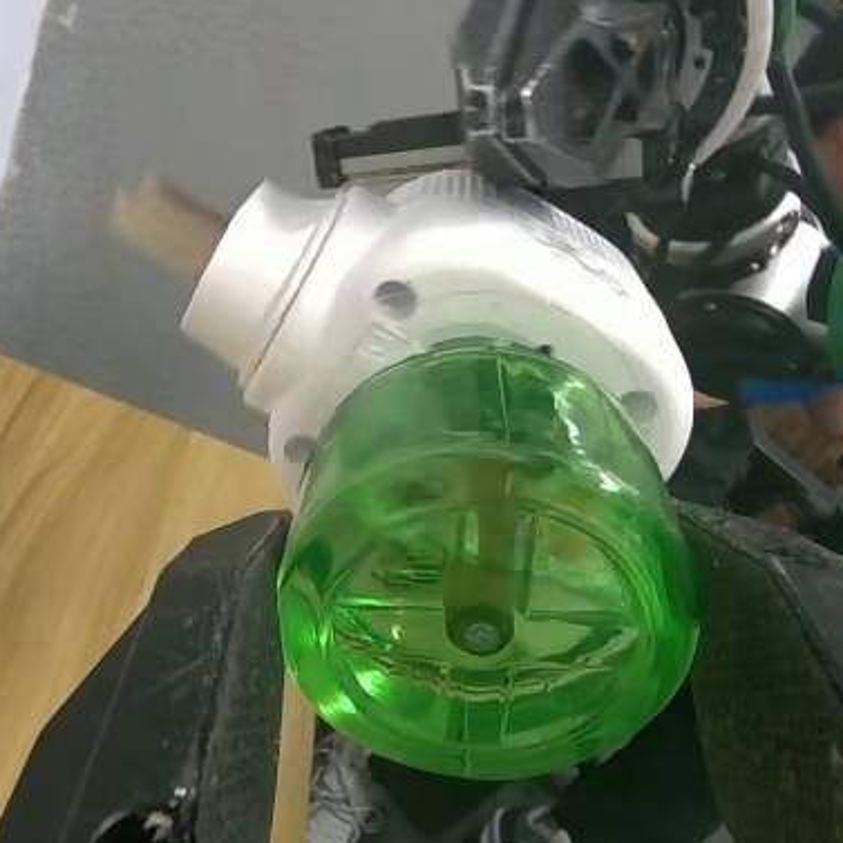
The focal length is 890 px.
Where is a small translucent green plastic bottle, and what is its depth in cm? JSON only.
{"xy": [488, 618], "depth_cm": 8.9}
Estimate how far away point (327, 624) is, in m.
0.090
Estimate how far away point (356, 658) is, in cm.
9.2
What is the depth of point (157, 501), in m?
0.503
